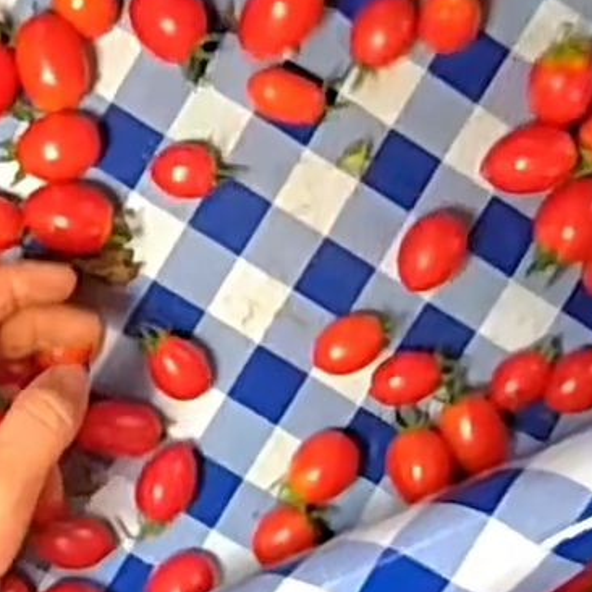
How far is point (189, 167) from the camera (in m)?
0.437
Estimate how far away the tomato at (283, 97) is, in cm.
44.4
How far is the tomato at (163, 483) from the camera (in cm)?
46.2
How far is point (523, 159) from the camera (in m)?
0.441
